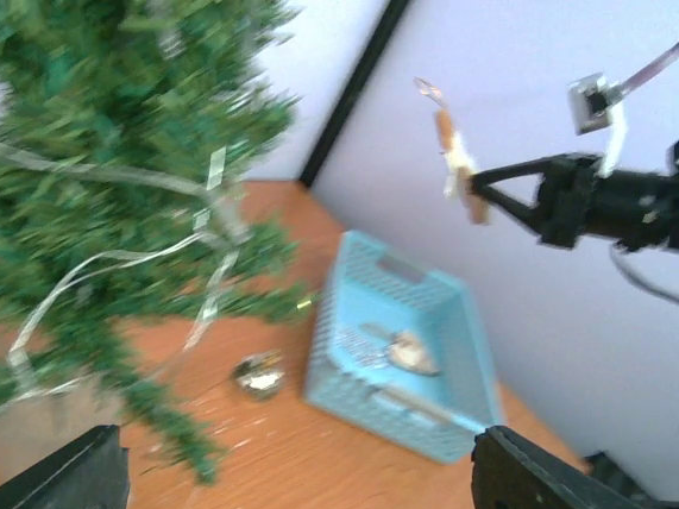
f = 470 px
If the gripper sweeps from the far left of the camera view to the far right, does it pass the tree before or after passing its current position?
Before.

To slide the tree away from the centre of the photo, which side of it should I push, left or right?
Right.

